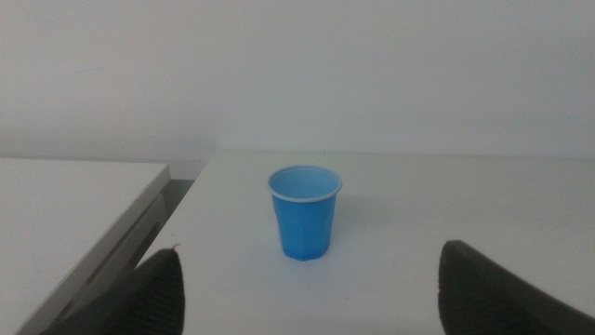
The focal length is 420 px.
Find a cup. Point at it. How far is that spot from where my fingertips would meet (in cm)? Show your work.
Where the fingertips would meet: at (315, 270), depth ≈ 11.9 cm
Cup: at (304, 213), depth ≈ 37.2 cm
Forward = object depth - fingertip depth = 37.2 - 11.9 = 25.3 cm
Right of the fingertips ≈ -0.2 cm
Down from the fingertips ≈ 1.0 cm
Distance = √(forward² + right² + down²) = √(25.3² + (-0.2)² + 1.0²) = 25.3 cm
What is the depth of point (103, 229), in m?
0.46
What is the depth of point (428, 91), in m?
0.60
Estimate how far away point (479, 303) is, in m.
0.10
